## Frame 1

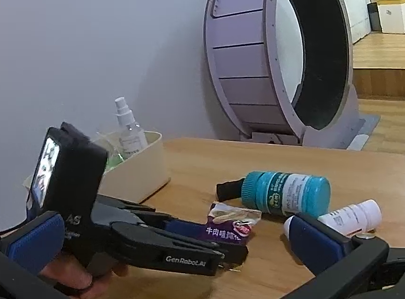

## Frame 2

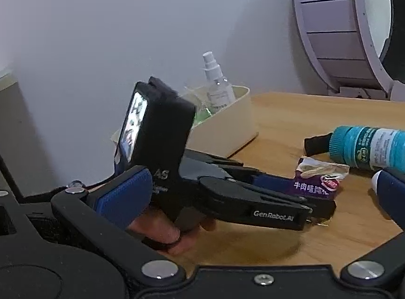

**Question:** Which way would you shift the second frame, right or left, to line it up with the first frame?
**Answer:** Left

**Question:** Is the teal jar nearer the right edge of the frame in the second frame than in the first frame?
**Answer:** Yes

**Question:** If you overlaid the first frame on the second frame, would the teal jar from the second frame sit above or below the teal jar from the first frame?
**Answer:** Above

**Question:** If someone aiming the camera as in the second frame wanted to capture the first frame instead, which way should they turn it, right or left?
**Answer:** Right

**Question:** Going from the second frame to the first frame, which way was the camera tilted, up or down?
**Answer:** Up

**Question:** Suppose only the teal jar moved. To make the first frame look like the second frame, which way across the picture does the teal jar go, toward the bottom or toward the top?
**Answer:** Toward the top

